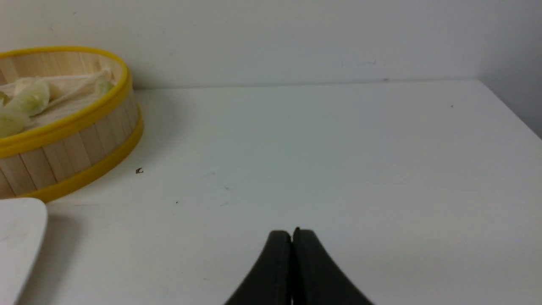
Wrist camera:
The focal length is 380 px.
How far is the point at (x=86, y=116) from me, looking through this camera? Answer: Roughly 37.7 cm
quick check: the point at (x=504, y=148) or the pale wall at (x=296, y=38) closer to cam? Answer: The point at (x=504, y=148)
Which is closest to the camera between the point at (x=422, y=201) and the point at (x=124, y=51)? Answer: The point at (x=422, y=201)
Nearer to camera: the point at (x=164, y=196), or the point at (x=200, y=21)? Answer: The point at (x=164, y=196)
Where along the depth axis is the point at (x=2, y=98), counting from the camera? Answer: Roughly 46.9 cm
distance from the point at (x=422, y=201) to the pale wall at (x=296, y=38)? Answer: Roughly 29.5 cm
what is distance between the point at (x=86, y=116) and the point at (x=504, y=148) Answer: Roughly 45.4 cm
